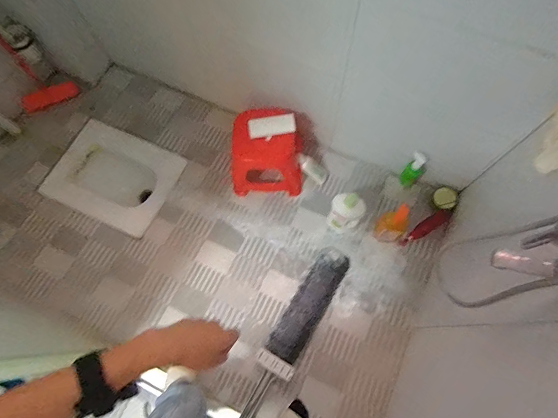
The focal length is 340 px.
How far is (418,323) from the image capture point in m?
1.274

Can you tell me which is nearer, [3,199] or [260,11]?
[260,11]

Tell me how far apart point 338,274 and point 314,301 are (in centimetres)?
15.5

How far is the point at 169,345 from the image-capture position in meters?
0.396

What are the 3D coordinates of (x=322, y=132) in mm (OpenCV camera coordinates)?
(195, -337, 1495)

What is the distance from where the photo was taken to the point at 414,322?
127.7 centimetres

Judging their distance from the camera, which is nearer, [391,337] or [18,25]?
[391,337]

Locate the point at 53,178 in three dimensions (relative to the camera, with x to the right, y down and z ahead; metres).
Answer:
(-1.047, -0.140, 1.609)

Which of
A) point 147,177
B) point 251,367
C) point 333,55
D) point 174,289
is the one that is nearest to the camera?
point 333,55

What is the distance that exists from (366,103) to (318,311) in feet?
2.809

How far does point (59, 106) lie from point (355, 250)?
1609mm

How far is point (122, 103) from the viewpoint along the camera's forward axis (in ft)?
5.857

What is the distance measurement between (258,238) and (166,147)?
0.661 metres

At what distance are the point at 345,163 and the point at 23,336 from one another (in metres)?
1.377

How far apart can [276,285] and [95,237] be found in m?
0.839

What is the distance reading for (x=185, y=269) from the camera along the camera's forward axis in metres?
1.402

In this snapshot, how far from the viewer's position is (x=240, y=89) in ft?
5.308

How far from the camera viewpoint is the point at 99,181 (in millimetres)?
1621

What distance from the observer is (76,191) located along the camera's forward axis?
1.612m

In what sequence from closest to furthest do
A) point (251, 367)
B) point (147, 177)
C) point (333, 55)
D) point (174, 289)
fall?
point (333, 55), point (251, 367), point (174, 289), point (147, 177)

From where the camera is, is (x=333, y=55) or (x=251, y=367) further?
(x=251, y=367)

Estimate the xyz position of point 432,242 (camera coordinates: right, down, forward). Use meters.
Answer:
(0.628, 0.139, 1.365)

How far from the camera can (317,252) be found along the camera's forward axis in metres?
1.384
